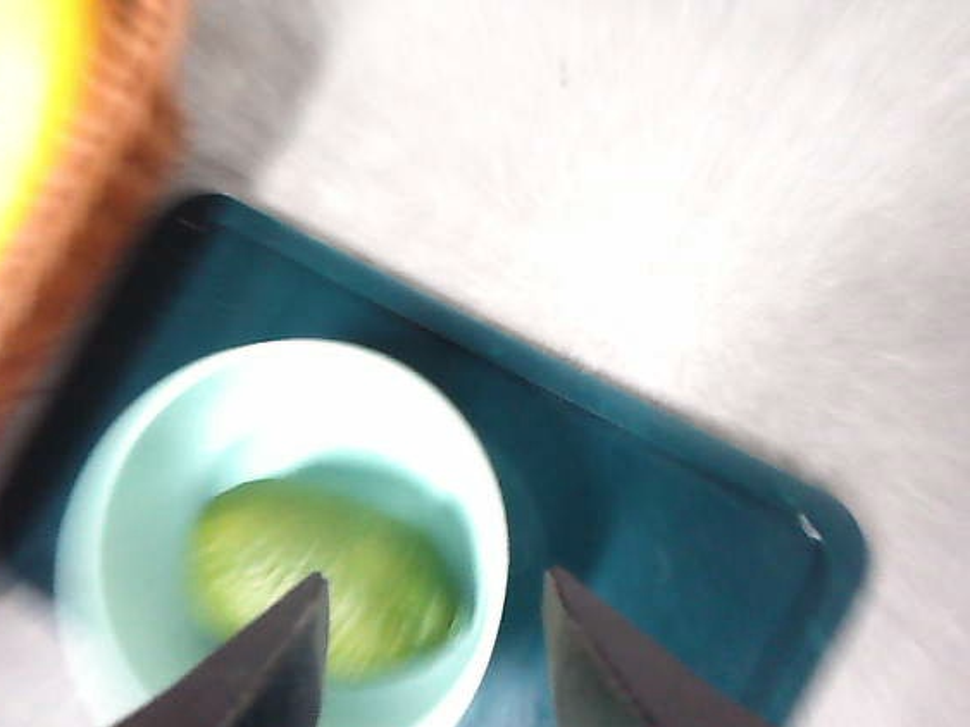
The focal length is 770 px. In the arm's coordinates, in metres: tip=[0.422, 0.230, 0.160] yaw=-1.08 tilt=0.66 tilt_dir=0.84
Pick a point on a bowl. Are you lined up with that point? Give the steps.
Bowl: at (333, 414)
Spot straight below the gripper: (534, 602)
Gap right in the picture ≈ -0.058 m
Gap up in the picture ≈ 0.056 m
Picture right, in the arm's axes = (cos(yaw), sin(yaw)) = (cos(-1.08), sin(-1.08)) = (0.471, -0.882)
Picture up, in the arm's axes = (-sin(yaw), cos(yaw)) = (0.882, 0.471)
Move = gap right × picture right + gap up × picture up = -0.058 × (0.471, -0.882) + 0.056 × (0.882, 0.471) = (0.022, 0.078) m
Target = tip + move = (0.422, 0.230) + (0.022, 0.078) = (0.444, 0.308) m
Distance to move = √(0.022² + 0.078²) = 0.081 m
Lined up (within 0.02 m)? 0.081 ≥ 0.02, so no
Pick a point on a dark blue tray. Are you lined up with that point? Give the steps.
Dark blue tray: at (734, 560)
Spot straight below the gripper: (534, 602)
Gap right in the picture ≈ 0.059 m
Gap up in the picture ≈ 0.013 m
Picture right, in the arm's axes = (cos(yaw), sin(yaw)) = (cos(-1.08), sin(-1.08)) = (0.471, -0.882)
Picture up, in the arm's axes = (-sin(yaw), cos(yaw)) = (0.882, 0.471)
Move = gap right × picture right + gap up × picture up = 0.059 × (0.471, -0.882) + 0.013 × (0.882, 0.471) = (0.039, -0.046) m
Target = tip + move = (0.422, 0.230) + (0.039, -0.046) = (0.461, 0.184) m
Distance to move = √(0.039² + (-0.046)²) = 0.060 m
Lined up (within 0.02 m)? 0.060 ≥ 0.02, so no
